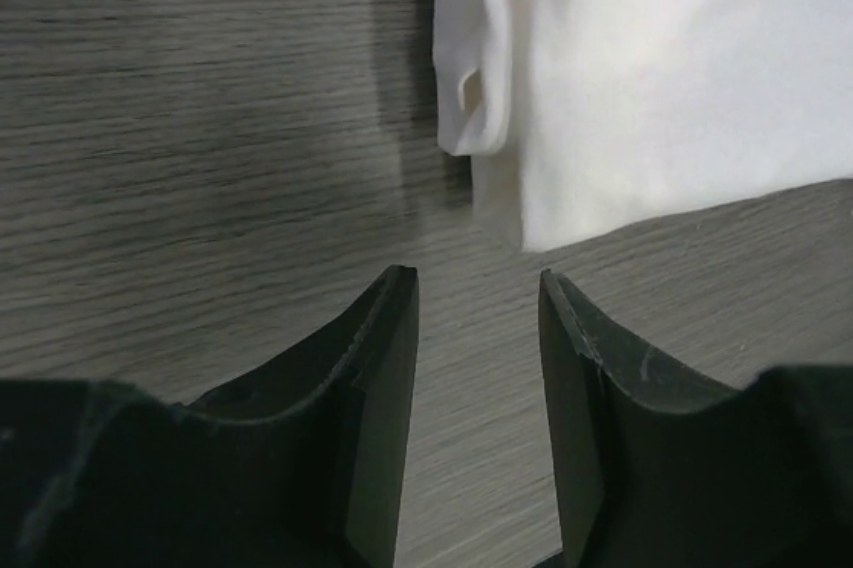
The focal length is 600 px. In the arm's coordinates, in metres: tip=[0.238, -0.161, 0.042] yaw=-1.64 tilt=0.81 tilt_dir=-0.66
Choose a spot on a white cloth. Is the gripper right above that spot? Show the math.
White cloth: at (684, 23)
Going straight down, the gripper lands at: (424, 251)
Gap right in the image ≈ 0.061 m
Gap up in the image ≈ 0.064 m
Image right, in the arm's axes = (cos(yaw), sin(yaw)) = (cos(-1.64), sin(-1.64)) = (-0.069, -0.998)
Image up, in the arm's axes = (-sin(yaw), cos(yaw)) = (0.998, -0.069)
Move = gap right · image right + gap up · image up = 0.061 · (-0.069, -0.998) + 0.064 · (0.998, -0.069) = (0.060, -0.065) m
Goal = tip + move = (0.238, -0.161) + (0.060, -0.065) = (0.298, -0.226) m
Distance to move = √(0.060² + (-0.065)²) = 0.088 m
Lined up (within 0.02 m)? 0.088 ≥ 0.02, so no
